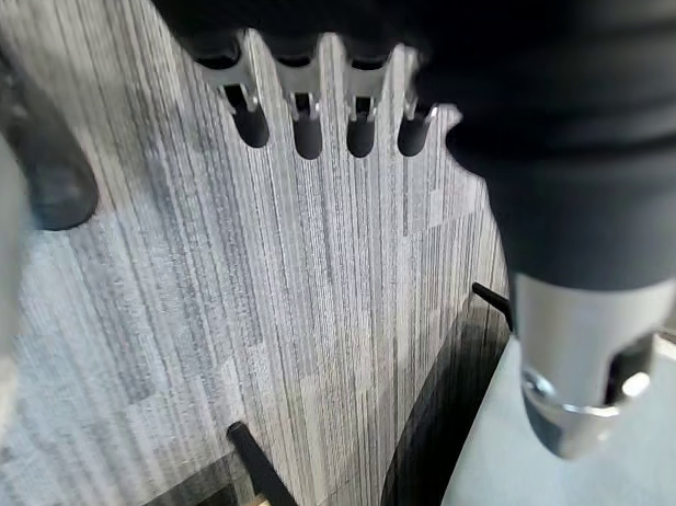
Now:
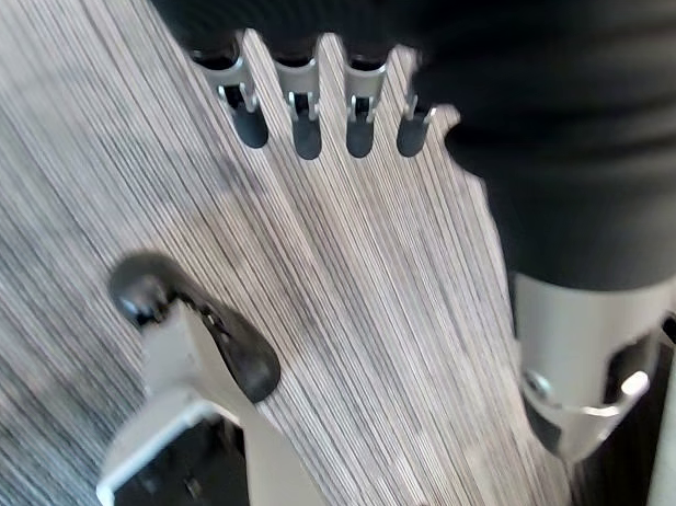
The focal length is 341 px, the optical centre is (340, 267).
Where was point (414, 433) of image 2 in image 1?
[252, 342]
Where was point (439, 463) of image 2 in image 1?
[270, 383]
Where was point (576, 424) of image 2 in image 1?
on the gripper
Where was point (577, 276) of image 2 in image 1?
on the gripper
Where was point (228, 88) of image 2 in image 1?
on the gripper
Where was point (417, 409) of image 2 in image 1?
[262, 318]
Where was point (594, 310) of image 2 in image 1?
on the gripper
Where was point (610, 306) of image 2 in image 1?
on the gripper
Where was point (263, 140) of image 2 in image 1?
on the gripper
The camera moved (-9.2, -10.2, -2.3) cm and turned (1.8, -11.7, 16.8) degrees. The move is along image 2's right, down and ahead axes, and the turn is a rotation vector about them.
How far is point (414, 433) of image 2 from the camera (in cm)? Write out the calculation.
Same point in image 1: (252, 342)
Lens distortion: small
Without the rotation = (252, 342) rotated by (-1.8, 11.7, -16.8) degrees = (348, 363)
Disparity in y = 363 − 433 = -70 px
Pixels from centre = 363 − 267 = 96 px
Depth = (focal length × move down − pixels from centre × move ahead) / disparity = (341 × (-10.2) − 96 × (-2.3)) / (-70) = (-3478.2 − (-220.8)) / (-70) = -3257.4 / (-70) = 46.5 cm
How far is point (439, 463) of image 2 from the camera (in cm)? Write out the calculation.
Same point in image 1: (270, 383)
Lens distortion: small
Without the rotation = (270, 383) rotated by (-1.8, 11.7, -16.8) degrees = (377, 399)
Disparity in y = 399 − 463 = -64 px
Pixels from centre = 399 − 267 = 132 px
Depth = (focal length × move down − pixels from centre × move ahead) / disparity = (341 × (-10.2) − 132 × (-2.3)) / (-64) = (-3478.2 − (-303.6)) / (-64) = -3174.6 / (-64) = 49.6 cm
